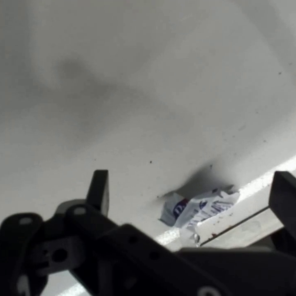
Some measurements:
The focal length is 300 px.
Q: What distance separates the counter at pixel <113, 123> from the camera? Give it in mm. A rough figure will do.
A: 188mm.
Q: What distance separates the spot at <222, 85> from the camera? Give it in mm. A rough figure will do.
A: 181mm.
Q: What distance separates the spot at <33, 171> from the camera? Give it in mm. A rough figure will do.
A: 197mm.
